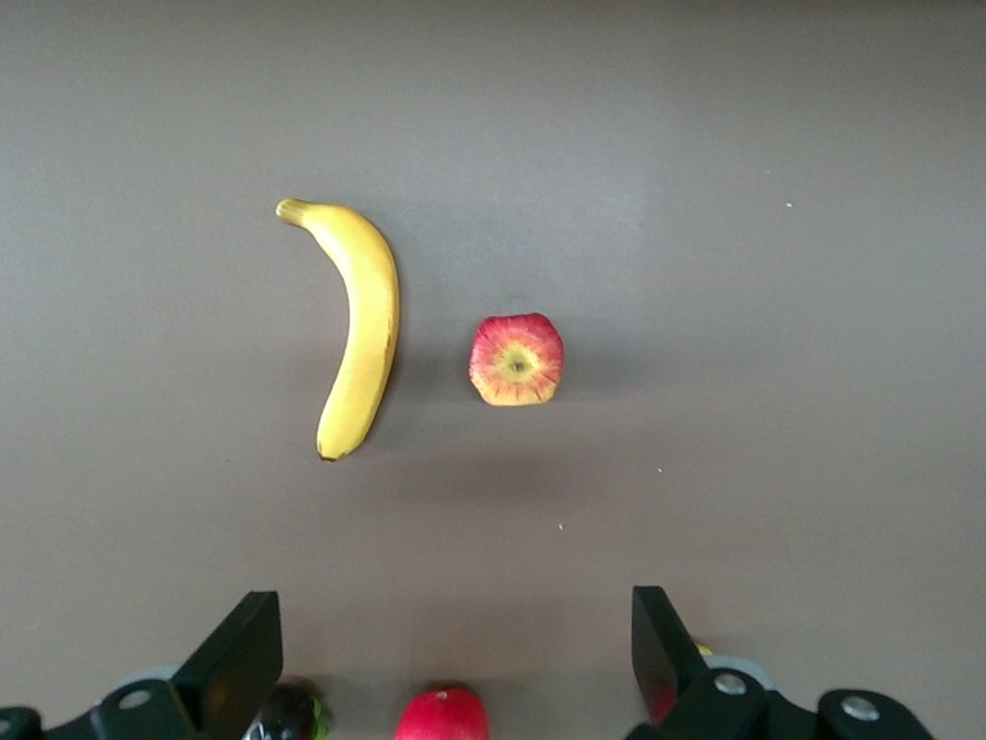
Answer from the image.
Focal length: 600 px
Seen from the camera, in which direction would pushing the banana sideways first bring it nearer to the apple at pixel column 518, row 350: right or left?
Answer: right
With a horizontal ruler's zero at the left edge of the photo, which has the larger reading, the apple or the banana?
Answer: the apple
